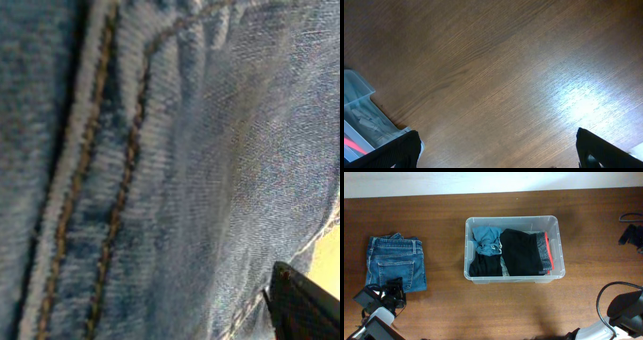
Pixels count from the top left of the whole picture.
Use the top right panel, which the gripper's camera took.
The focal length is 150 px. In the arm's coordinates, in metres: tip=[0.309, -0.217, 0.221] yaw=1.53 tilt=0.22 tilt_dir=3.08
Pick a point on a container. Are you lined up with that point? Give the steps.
Container: pixel (357, 107)
Spot straight below the gripper: (492, 77)
Error right in the picture ≈ -0.292 m
Error up in the picture ≈ -0.067 m
Picture right, in the arm's axes = (cos(yaw), sin(yaw)) = (cos(1.53), sin(1.53)) = (0.041, 0.999)
Picture up, in the arm's axes = (-sin(yaw), cos(yaw)) = (-0.999, 0.041)
Move = error right × picture right + error up × picture up = -0.292 × (0.041, 0.999) + (-0.067) × (-0.999, 0.041) = (0.055, -0.294) m
New position = tip + move = (0.309, -0.217) + (0.055, -0.294) = (0.364, -0.511) m
Distance to move = √(0.055² + (-0.294)²) = 0.299 m
Lined up (within 0.02 m)? 0.299 ≥ 0.02, so no
